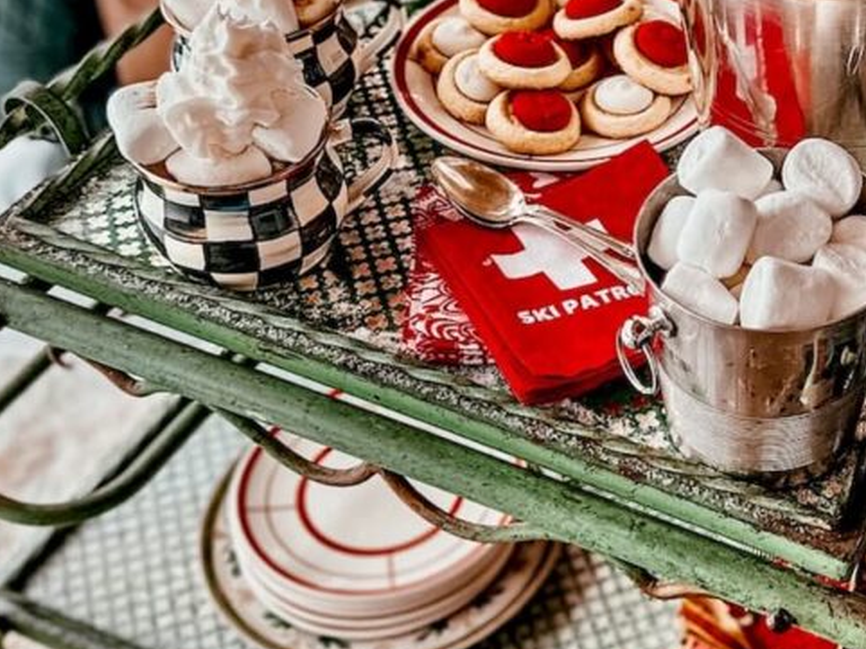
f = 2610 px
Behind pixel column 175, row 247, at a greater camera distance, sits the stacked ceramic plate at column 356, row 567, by 0.3 meters.
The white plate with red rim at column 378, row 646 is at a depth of 1.6 meters.
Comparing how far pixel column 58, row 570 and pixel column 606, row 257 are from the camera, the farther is pixel column 58, row 570.
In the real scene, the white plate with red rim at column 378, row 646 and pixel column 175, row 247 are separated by 0.4 meters, point to point.
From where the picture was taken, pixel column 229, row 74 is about 1.3 meters away.
